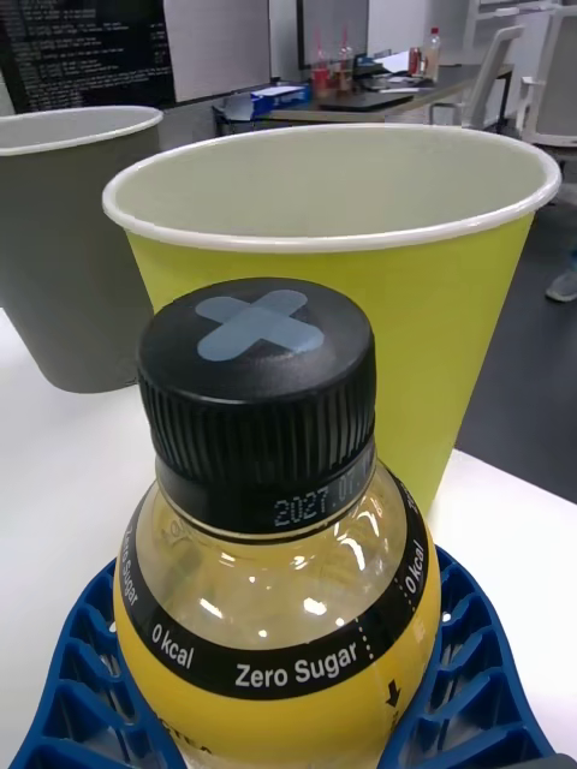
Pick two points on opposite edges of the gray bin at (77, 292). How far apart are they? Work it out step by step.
Actual size ≈ 29.1 cm
Opposite edges: (81, 109), (81, 392)
Apparent size = 392 - 109 = 283 px
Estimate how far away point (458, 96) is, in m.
2.27
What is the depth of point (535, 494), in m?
0.34
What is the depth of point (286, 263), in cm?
15.8
